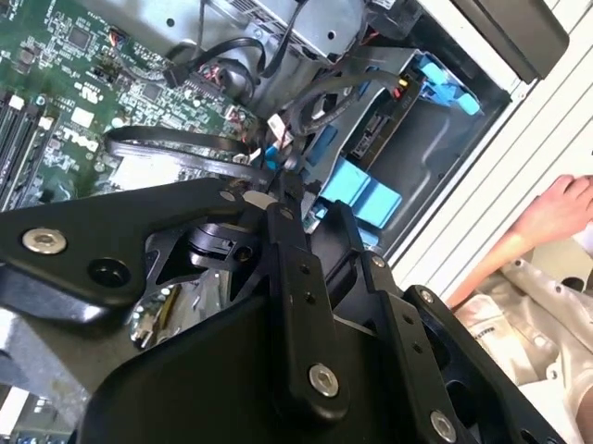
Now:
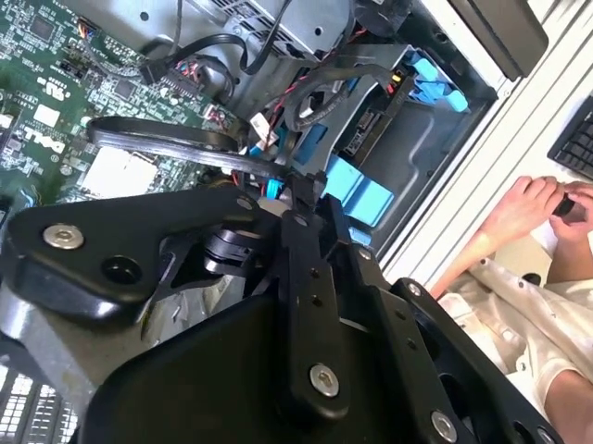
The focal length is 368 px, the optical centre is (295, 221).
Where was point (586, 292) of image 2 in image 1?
out of view
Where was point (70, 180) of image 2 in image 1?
[103, 176]
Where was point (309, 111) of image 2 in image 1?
[322, 113]
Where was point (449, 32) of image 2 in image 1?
[457, 36]
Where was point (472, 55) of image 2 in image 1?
[482, 58]
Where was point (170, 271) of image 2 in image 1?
[155, 268]
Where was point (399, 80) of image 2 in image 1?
[406, 84]
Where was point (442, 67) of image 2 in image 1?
[452, 70]
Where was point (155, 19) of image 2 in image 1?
[180, 25]
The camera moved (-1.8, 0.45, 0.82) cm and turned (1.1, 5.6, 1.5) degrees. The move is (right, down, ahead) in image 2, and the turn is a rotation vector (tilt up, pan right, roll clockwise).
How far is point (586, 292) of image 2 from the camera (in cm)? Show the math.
In image 1: out of view, so can't triangulate
Depth by eye ≈ 74.2 cm
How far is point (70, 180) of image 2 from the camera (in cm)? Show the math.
In image 1: (103, 176)
Lens distortion: small
Corrected for the turn = (103, 176) rotated by (-1.1, -5.6, -1.5) degrees = (54, 187)
Shift in x = 54 - 70 = -16 px
Pixels from centre = 54 - 295 = -241 px
Depth = (focal length × move right - pixels from centre × move ahead) / shift = (368 × (-1.8) - (-241) × 0.82) / (-16) = (-662.4 - (-197.62)) / (-16) = -464.78 / (-16) = 29.0 cm
